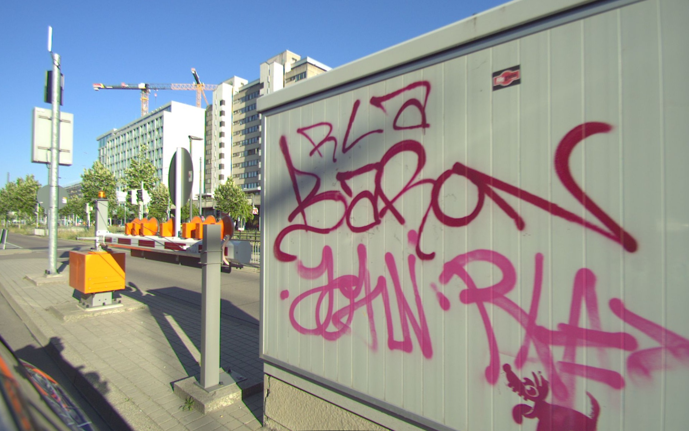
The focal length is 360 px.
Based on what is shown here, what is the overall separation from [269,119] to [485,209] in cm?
129

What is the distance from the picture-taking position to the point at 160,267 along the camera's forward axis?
11557 millimetres

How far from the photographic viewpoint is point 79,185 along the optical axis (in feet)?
94.8

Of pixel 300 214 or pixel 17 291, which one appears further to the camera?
pixel 17 291

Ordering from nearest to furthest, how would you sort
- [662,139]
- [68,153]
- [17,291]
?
[662,139], [17,291], [68,153]

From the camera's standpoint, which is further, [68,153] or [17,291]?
[68,153]

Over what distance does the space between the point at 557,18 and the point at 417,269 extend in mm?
8587

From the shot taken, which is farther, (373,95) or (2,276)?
(2,276)

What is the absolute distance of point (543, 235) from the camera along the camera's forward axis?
1171 millimetres

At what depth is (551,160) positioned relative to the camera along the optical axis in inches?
47.1

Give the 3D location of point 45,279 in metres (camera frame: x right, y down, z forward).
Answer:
(-6.42, 1.37, 7.82)

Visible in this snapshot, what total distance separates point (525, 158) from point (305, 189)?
3.28ft

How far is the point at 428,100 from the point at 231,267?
10.3 metres

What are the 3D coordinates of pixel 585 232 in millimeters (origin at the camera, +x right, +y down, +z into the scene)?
(771, 55, 1124)

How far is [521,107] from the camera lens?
1.24m

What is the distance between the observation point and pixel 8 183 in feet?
174

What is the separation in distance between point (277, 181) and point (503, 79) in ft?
3.87

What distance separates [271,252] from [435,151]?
15.9m

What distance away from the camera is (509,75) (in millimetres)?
1264

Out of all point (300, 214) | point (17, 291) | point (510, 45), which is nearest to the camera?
point (510, 45)

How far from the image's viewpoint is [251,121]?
219 cm

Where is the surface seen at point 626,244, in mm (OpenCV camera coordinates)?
(869, 87, 1082)

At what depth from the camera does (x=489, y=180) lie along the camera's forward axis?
1261 millimetres
